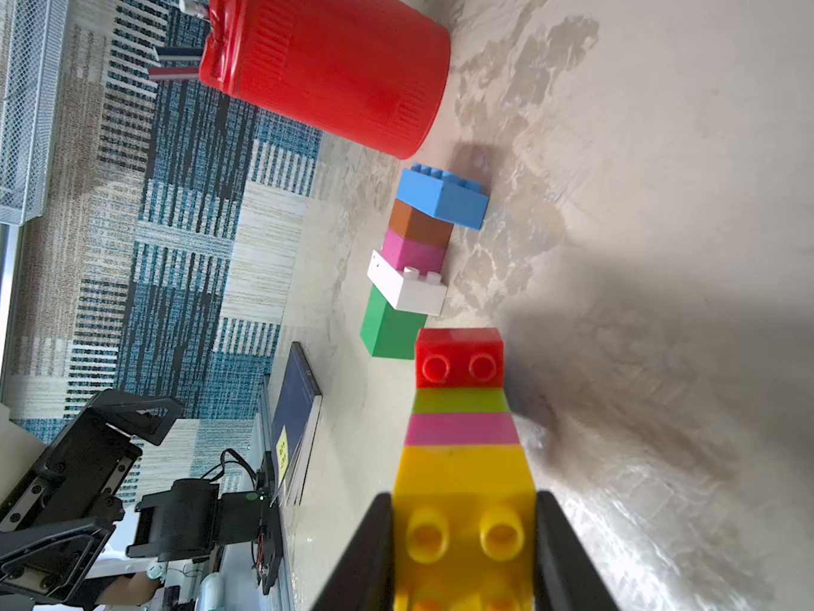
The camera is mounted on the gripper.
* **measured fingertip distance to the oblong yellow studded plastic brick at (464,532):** 1.4 centimetres
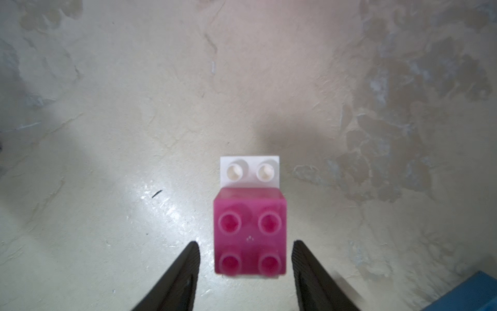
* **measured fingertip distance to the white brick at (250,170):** 4.3 centimetres
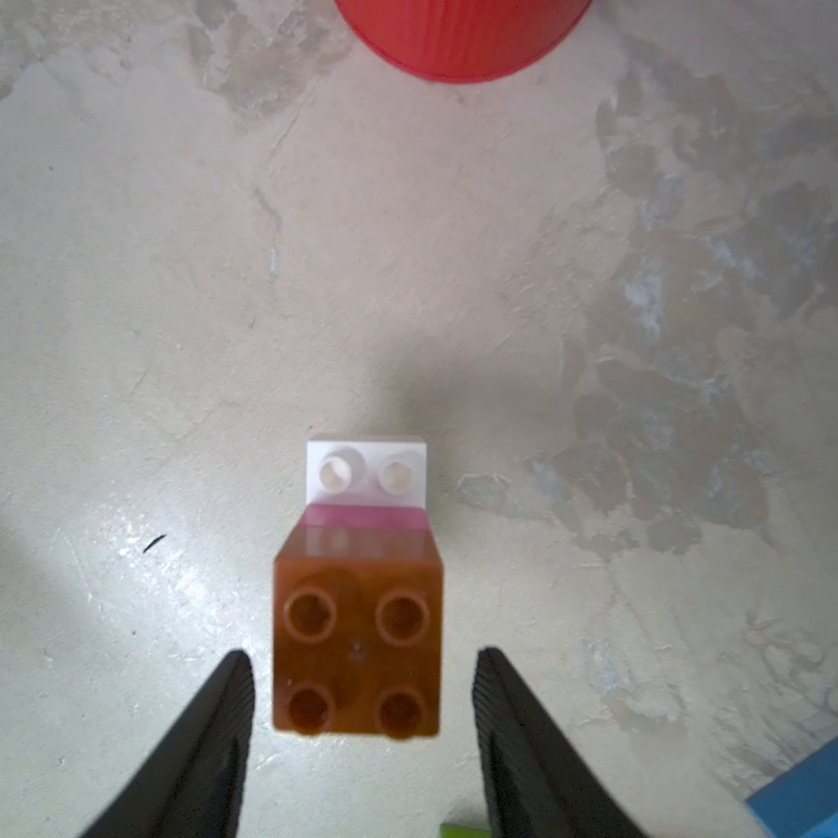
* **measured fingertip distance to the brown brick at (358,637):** 1.6 centimetres
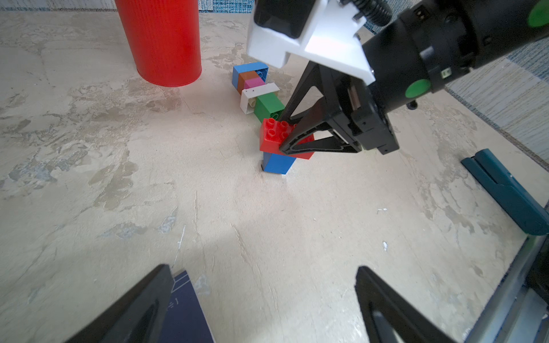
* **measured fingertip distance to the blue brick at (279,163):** 16.3 centimetres
